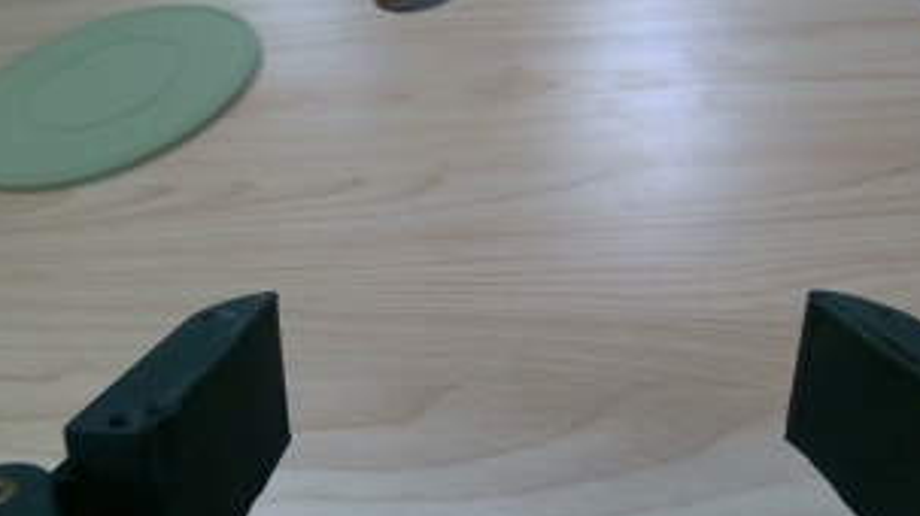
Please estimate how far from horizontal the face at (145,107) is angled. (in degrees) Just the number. 1
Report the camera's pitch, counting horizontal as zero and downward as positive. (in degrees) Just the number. 47
